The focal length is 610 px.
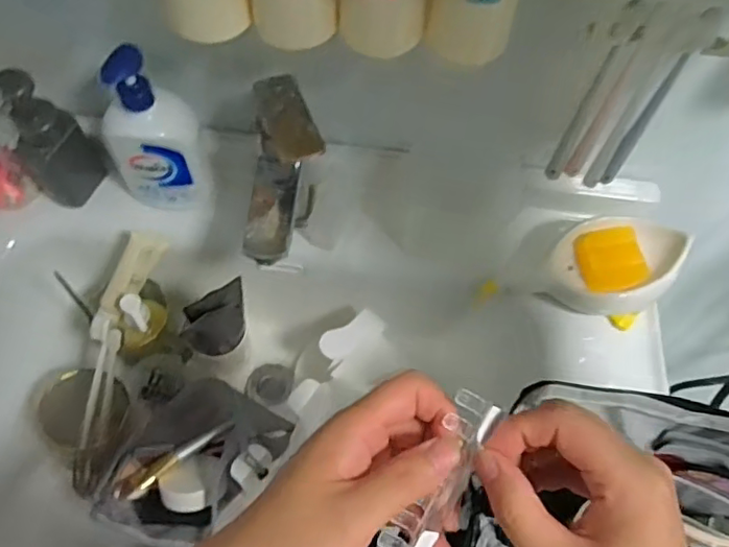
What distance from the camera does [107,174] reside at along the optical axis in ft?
2.160

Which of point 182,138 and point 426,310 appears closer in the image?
point 182,138

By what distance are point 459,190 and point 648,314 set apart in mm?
232

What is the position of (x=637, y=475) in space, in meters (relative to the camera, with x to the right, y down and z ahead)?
(0.101, 0.074, 0.224)

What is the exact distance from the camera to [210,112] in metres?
0.623

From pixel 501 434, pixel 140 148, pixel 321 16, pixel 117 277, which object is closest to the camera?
pixel 501 434

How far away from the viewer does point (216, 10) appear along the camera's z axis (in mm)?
445

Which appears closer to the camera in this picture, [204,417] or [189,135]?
[189,135]

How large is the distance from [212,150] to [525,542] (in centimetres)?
53.0

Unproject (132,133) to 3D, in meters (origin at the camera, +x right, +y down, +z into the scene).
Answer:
(-0.212, -0.128, 0.555)

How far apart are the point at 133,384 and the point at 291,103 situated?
36.3 centimetres

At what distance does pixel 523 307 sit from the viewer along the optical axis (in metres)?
0.647

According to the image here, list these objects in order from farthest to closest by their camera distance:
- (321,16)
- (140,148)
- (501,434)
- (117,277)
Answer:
(117,277) → (140,148) → (321,16) → (501,434)

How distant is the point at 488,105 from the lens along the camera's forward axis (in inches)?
23.50

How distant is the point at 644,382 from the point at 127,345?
52.6cm

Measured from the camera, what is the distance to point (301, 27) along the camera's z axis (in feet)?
1.487

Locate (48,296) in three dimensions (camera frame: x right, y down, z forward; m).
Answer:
(-0.346, 0.026, 0.666)

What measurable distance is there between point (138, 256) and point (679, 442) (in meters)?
0.509

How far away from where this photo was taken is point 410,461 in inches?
9.92

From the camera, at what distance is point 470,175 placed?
24.75 inches

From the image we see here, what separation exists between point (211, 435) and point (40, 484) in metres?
0.201

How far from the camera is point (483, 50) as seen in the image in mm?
459

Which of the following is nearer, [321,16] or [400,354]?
[321,16]
